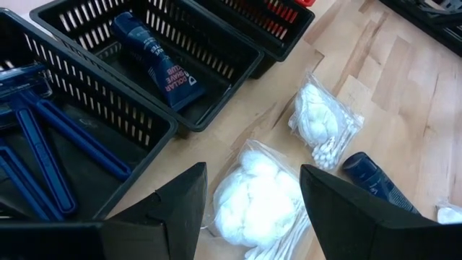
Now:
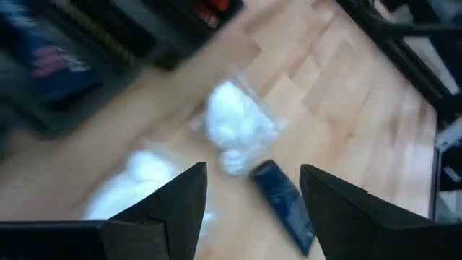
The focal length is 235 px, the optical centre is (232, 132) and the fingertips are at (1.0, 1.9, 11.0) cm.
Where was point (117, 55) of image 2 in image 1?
[215, 70]
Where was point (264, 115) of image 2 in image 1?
[344, 112]
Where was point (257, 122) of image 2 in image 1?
[340, 118]
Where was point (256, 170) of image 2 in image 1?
[346, 163]
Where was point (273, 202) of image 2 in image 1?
[372, 192]
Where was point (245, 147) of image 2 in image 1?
[334, 141]
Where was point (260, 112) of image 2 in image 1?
[341, 109]
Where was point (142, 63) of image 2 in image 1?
[247, 72]
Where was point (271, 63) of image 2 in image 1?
[335, 66]
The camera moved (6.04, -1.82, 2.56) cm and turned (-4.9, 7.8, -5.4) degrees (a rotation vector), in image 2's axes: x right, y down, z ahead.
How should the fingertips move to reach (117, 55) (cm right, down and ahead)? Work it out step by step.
Same point in image 1: (215, 70)
Lens distortion: small
Without the rotation = (215, 70) rotated by (4.9, -7.8, 5.4) degrees = (189, 44)
Disparity in x = 189 - 117 = 72 px
Pixels from centre = 189 - 232 = -43 px
Depth = (focal length * move right - pixels from centre * move ahead) / disparity = (235 * 6.04 - (-43) * 2.56) / 72 = (1419.4 - (-110.08)) / 72 = 1529.48 / 72 = 21.2 cm
Right of the camera ~ -10.6 cm
Down from the camera ~ -7.0 cm
From the fingertips = (right, down, depth) - fingertips = (-10.6, -7.0, 21.2) - (1.0, 1.9, 11.0) = (-11.6, -8.9, 10.2) cm
Between the fingers? no
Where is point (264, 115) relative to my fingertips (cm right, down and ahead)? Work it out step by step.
Same point in image 1: (344, 112)
Lens distortion: small
Without the rotation = (344, 112) rotated by (4.9, -7.8, 5.4) degrees = (310, 102)
Disparity in x = 310 - 264 = 46 px
Pixels from centre = 310 - 232 = 78 px
Depth = (focal length * move right - pixels from centre * move ahead) / disparity = (235 * 6.04 - 78 * 2.56) / 46 = (1419.4 - 199.68) / 46 = 1219.72 / 46 = 26.5 cm
Right of the camera = (x - centre x) * depth / focal length = (264 - 232) * 26.5 / 235 = 3.6 cm
Down from the camera = (y - centre y) * depth / focal length = (115 - 132) * 26.5 / 235 = -1.9 cm
From the fingertips = (right, down, depth) - fingertips = (3.6, -1.9, 26.5) - (1.0, 1.9, 11.0) = (2.6, -3.8, 15.5) cm
Between the fingers? no
